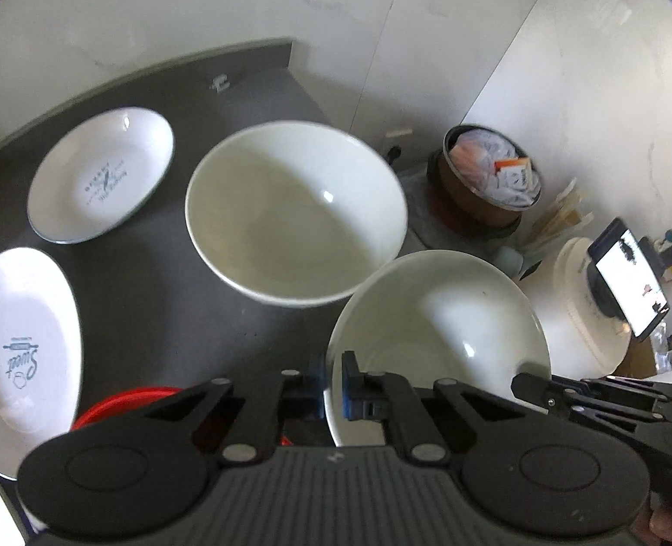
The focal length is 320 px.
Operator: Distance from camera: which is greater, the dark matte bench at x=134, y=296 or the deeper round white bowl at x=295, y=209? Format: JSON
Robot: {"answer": "deeper round white bowl"}
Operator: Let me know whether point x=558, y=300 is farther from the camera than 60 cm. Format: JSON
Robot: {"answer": false}
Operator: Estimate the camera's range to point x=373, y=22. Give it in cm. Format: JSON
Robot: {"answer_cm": 38.5}
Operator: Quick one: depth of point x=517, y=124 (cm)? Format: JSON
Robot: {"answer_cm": 63.7}
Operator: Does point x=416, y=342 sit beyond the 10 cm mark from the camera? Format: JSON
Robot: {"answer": true}
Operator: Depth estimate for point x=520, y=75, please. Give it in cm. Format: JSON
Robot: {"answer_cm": 55.7}
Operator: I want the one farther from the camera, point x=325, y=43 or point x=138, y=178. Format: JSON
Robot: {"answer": "point x=325, y=43"}
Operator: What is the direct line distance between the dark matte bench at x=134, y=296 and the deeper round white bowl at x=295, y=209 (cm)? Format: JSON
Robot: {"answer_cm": 16.2}
